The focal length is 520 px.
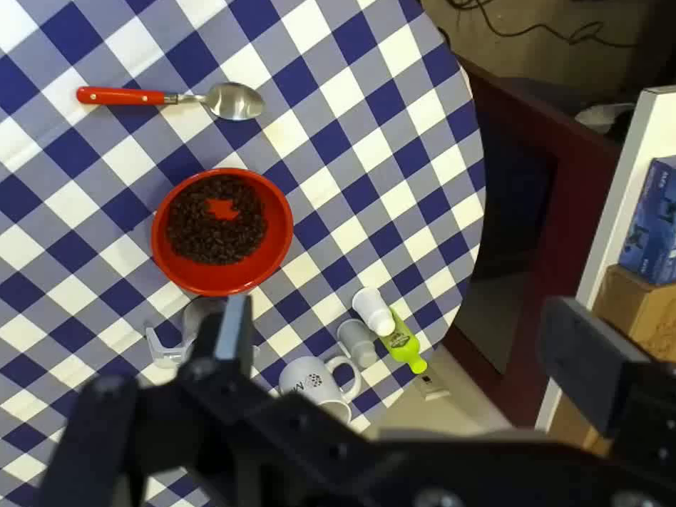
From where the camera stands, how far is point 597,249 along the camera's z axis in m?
0.819

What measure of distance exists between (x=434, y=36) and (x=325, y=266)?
1.035ft

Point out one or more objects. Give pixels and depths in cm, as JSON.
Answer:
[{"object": "grey shaker", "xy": [358, 341], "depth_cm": 75.1}, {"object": "red bowl", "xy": [259, 264], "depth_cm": 65.5}, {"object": "orange-handled spoon", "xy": [173, 98], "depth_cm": 54.2}]

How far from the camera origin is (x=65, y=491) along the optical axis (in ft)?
0.254

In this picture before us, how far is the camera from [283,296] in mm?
719

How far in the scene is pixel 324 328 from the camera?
30.40 inches

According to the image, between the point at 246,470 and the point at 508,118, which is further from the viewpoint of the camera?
the point at 508,118

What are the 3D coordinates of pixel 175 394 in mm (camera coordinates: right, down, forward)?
(-35, 30, 109)

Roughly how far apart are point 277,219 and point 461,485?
1.854ft

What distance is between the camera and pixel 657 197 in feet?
2.421

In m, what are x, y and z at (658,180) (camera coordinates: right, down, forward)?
(0.423, -0.098, 0.733)

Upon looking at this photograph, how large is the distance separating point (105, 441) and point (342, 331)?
69.0 cm

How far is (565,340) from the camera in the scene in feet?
0.491

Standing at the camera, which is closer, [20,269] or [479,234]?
[20,269]

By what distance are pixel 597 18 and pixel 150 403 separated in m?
1.887

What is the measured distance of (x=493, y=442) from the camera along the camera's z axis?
0.329ft

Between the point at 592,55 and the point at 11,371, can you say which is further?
the point at 592,55

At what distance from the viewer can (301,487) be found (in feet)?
0.280
